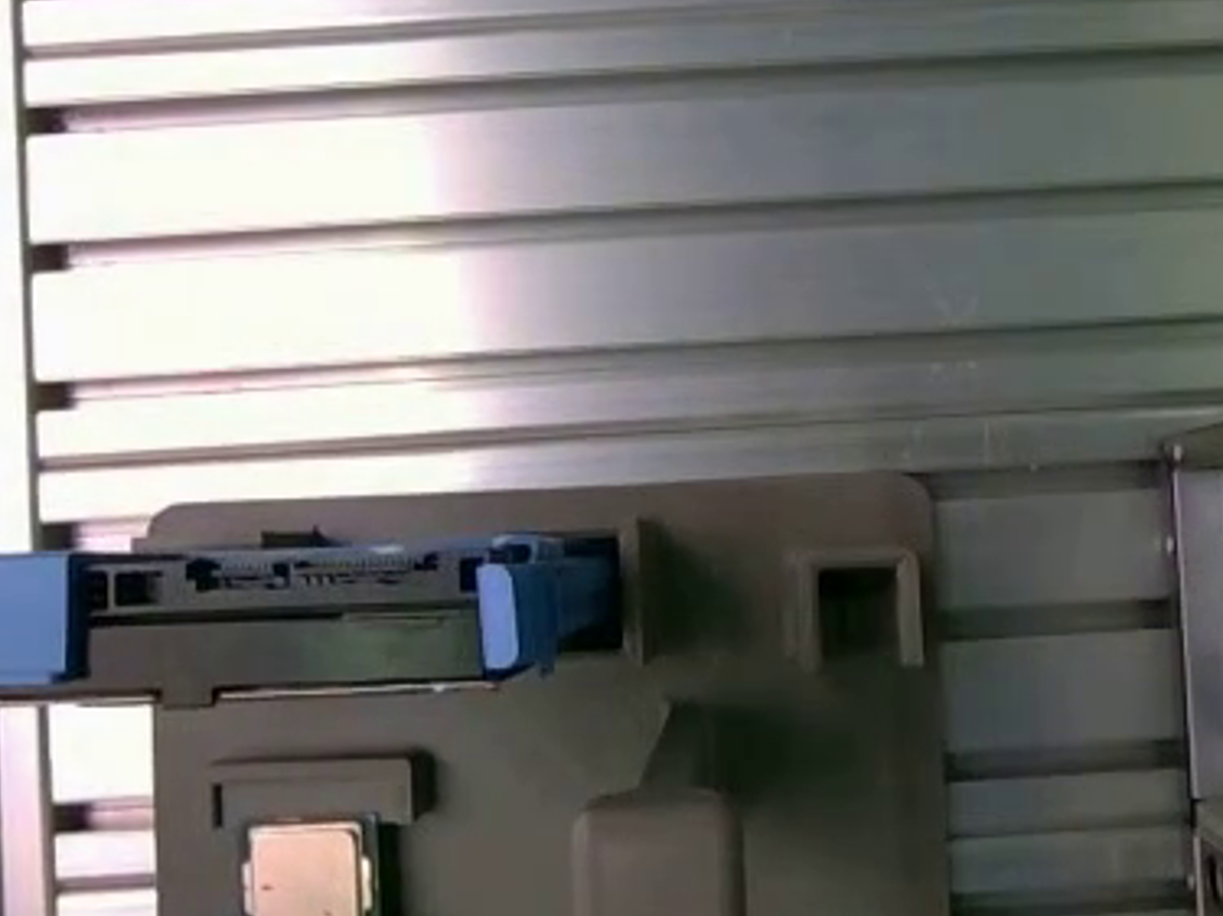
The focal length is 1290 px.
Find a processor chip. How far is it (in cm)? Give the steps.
Pixel: (308, 898)
Endpoints: (246, 890), (373, 884)
Apparent size = √((373 − 246)² + (890 − 884)²) = 127 px
True size ≈ 3.4 cm
Depth = focal length × true size ÷ apparent size = 1290 × 3.4 ÷ 127 = 34.5 cm
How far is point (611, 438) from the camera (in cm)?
36.5
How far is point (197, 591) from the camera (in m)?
0.209
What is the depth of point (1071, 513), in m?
0.366
